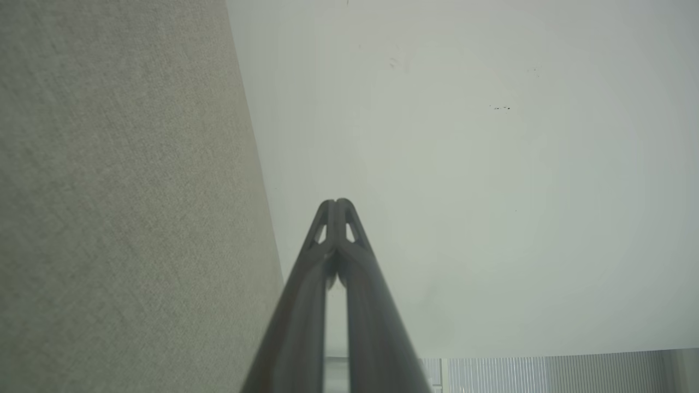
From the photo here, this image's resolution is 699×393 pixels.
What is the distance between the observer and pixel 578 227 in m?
0.72

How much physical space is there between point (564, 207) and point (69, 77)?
925 millimetres

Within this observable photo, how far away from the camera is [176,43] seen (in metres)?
0.21

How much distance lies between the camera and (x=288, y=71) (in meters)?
0.55

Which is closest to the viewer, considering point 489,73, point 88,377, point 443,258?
point 88,377

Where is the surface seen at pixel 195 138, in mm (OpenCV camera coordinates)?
(-136, -43, 238)

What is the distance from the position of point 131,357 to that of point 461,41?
651 mm

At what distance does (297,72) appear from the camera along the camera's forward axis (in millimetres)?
554

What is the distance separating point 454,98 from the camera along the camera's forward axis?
0.59 meters

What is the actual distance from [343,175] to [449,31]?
0.39 m

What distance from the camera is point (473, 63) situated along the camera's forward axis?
54.6 cm

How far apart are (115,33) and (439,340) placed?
47.63 inches

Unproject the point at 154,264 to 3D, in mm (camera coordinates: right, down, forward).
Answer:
(-139, 56, 187)

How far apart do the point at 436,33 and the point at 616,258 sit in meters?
0.87

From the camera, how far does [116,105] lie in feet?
0.51

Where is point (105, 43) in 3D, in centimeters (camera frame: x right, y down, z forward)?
(-14.1, -8.3, 14.8)

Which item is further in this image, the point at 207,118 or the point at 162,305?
the point at 207,118

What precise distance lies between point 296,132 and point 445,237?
509mm

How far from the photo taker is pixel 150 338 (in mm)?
184

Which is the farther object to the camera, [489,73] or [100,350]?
[489,73]

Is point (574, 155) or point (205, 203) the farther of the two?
point (574, 155)

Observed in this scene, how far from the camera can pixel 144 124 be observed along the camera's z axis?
179 mm

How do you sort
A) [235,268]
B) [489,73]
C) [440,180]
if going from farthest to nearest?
1. [440,180]
2. [489,73]
3. [235,268]
